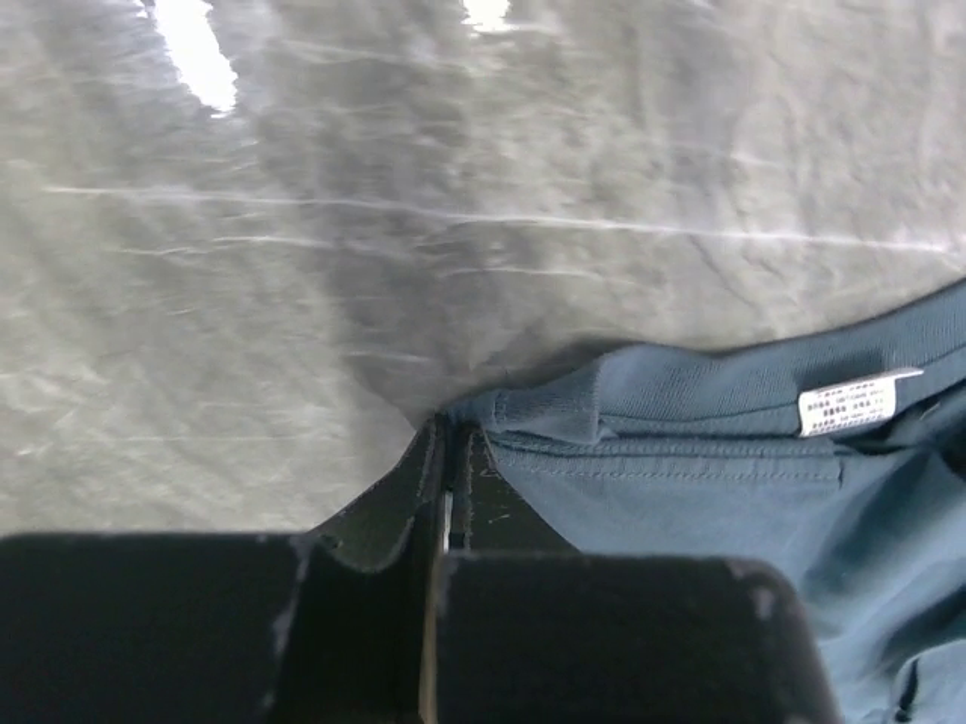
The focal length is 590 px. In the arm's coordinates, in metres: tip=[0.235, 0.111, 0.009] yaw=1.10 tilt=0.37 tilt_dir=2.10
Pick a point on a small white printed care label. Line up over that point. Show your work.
Small white printed care label: pixel (864, 400)
Going straight down, the gripper lands at: (454, 426)
Error right in the picture ≈ 0.112 m
Error up in the picture ≈ 0.001 m
Picture right, in the arm's axes = (cos(yaw), sin(yaw)) = (cos(1.10), sin(1.10)) = (0.454, 0.891)
Picture up, in the arm's axes = (-sin(yaw), cos(yaw)) = (-0.891, 0.454)
Move = error right × picture right + error up × picture up = 0.112 × (0.454, 0.891) + 0.001 × (-0.891, 0.454) = (0.050, 0.100) m
New position = tip + move = (0.235, 0.111) + (0.050, 0.100) = (0.285, 0.211) m
Distance to move = √(0.050² + 0.100²) = 0.112 m
Already lined up (within 0.02 m)? 0.112 ≥ 0.02, so no
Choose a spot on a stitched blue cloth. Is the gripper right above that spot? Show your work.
Stitched blue cloth: pixel (658, 448)
Going straight down, the gripper lands at: (454, 426)
Error right in the picture ≈ 0.056 m
Error up in the picture ≈ -0.010 m
Picture right, in the arm's axes = (cos(yaw), sin(yaw)) = (cos(1.10), sin(1.10)) = (0.454, 0.891)
Picture up, in the arm's axes = (-sin(yaw), cos(yaw)) = (-0.891, 0.454)
Move = error right × picture right + error up × picture up = 0.056 × (0.454, 0.891) + (-0.010) × (-0.891, 0.454) = (0.034, 0.045) m
New position = tip + move = (0.235, 0.111) + (0.034, 0.045) = (0.269, 0.156) m
Distance to move = √(0.034² + 0.045²) = 0.056 m
Lined up (within 0.02 m)? 0.056 ≥ 0.02, so no
